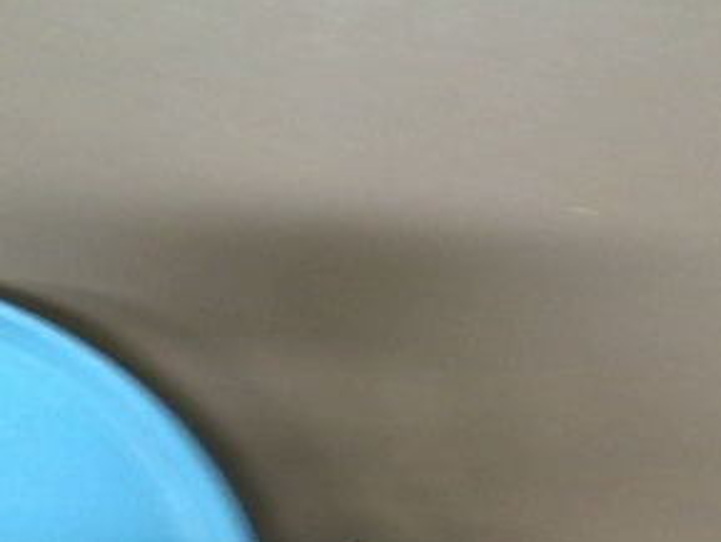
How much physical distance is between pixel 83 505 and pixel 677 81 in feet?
0.617

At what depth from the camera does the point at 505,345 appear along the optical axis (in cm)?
25.5

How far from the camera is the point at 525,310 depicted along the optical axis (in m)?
0.254

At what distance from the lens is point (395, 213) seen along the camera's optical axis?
0.249 metres

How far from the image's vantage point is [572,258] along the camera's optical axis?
9.91 inches

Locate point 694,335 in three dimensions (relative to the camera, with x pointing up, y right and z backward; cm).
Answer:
(-1.7, 9.0, -25.6)

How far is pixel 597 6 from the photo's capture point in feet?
0.790

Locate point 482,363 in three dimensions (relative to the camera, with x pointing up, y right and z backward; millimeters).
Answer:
(-25, 33, -256)

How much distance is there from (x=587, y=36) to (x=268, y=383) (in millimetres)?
119

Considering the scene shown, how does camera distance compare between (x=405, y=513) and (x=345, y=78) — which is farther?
(x=405, y=513)

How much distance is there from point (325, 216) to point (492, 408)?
0.223 ft

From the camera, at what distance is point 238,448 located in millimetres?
259

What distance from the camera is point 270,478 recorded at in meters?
0.261

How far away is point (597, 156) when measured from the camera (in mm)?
247

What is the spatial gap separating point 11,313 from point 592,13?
15.5cm

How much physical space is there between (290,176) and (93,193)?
0.049 metres

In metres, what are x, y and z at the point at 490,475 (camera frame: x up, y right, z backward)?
(-0.057, 0.036, -0.262)

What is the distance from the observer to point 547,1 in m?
0.241

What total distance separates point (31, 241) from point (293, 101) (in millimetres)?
74
